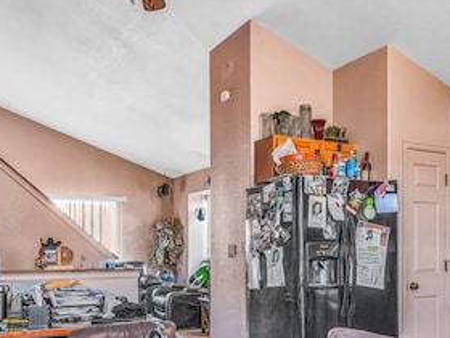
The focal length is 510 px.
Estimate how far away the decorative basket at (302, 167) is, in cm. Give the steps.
Opposite edges: (276, 166), (324, 166)
Actual size ≈ 33.9 cm
Size in the image = 324 - 276 = 48 px
Distance from the camera = focal length * actual size / size in the image = 510 * 33.9 / 48 = 360.2 cm
